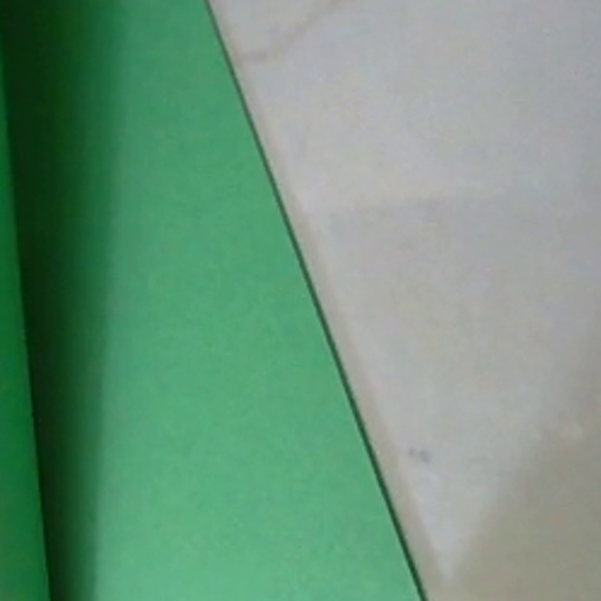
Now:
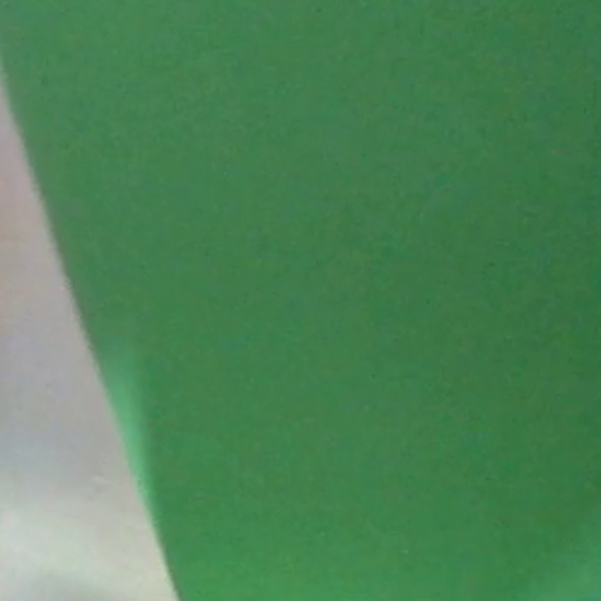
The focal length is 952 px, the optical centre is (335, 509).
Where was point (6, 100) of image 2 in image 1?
out of view
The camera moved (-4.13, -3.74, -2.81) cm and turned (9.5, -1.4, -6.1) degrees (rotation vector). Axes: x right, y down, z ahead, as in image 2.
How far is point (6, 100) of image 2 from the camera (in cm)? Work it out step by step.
Match in image 1: out of view, so can't triangulate
Depth by eye ≈ 14.4 cm
